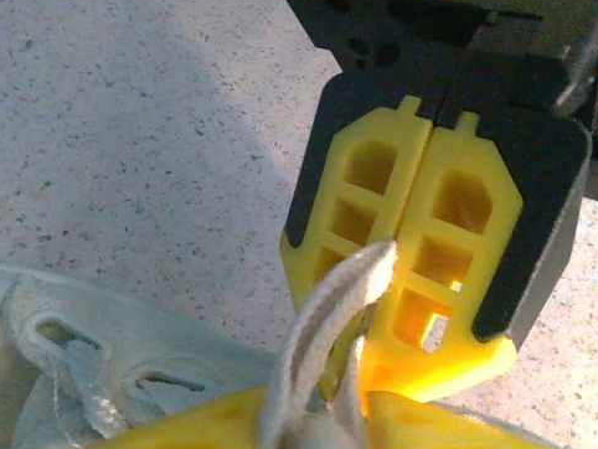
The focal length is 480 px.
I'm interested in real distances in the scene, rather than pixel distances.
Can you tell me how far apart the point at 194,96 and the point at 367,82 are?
0.648 ft

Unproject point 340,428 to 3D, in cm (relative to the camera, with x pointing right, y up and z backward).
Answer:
(0.6, -3.2, -7.4)

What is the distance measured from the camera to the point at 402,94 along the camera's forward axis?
9.4 cm

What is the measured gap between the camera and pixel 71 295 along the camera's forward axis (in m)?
0.139

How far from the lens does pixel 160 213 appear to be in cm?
22.2

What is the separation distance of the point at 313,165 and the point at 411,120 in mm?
23

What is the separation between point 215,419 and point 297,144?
22.3 cm

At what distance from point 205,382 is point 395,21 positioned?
3.71 inches

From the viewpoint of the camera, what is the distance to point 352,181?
0.101 m

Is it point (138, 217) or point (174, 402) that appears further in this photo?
point (138, 217)

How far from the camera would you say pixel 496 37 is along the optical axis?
8.4cm

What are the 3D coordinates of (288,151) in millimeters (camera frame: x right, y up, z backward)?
(-6, 41, -278)

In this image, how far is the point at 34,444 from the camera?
0.352 ft

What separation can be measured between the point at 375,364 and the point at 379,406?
0.016 metres

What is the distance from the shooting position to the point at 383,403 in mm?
81

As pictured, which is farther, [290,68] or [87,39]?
[290,68]

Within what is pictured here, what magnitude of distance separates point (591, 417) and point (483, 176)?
0.743 ft

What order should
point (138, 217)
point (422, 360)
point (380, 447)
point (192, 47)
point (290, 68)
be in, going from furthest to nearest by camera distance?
point (290, 68)
point (192, 47)
point (138, 217)
point (422, 360)
point (380, 447)

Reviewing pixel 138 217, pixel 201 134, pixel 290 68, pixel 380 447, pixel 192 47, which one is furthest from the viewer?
pixel 290 68

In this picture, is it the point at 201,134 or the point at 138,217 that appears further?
the point at 201,134

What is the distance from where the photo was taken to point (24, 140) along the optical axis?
219mm

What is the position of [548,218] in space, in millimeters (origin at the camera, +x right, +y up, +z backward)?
(41, 1, -77)

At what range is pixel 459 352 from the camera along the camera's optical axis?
8.6 cm
